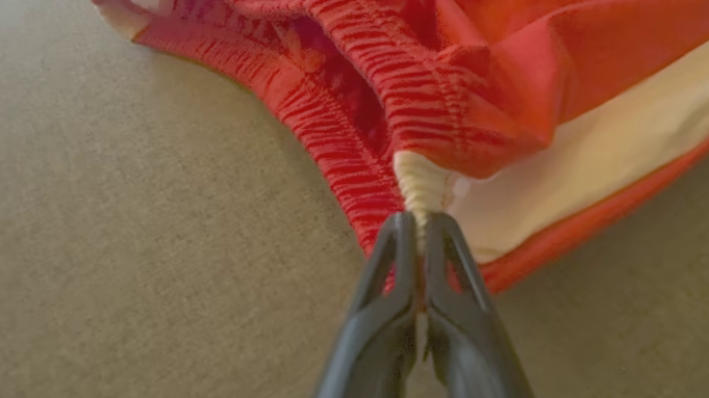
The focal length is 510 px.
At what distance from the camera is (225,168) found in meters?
0.177

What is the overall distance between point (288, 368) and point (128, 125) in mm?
113

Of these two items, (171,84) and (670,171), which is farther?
(171,84)

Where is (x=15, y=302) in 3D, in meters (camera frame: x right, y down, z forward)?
(-0.101, 0.031, 0.163)

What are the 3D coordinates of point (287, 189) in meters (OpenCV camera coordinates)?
(-0.021, -0.003, 0.168)

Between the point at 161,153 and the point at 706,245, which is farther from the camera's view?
the point at 161,153

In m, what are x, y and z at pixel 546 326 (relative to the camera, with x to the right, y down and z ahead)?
(0.052, 0.035, 0.134)

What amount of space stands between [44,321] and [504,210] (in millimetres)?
136

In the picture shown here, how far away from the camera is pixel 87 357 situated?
0.491 feet

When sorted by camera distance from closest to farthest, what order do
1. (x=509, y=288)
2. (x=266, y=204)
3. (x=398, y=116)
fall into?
(x=398, y=116), (x=509, y=288), (x=266, y=204)

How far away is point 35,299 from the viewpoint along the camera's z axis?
0.162m

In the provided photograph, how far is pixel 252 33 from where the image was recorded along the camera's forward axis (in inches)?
7.62

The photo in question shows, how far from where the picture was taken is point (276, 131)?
0.600 ft

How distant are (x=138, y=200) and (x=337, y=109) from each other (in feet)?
0.235

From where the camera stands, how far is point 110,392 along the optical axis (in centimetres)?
14.3

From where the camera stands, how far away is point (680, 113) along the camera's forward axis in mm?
142

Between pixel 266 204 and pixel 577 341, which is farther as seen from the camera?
pixel 266 204

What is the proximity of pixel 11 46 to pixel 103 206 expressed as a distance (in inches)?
4.81

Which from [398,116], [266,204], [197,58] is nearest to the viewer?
[398,116]

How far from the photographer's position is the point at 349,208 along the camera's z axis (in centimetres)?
14.9

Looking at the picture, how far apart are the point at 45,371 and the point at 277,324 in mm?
65

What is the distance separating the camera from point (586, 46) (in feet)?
0.499

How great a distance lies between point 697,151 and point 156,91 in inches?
7.50
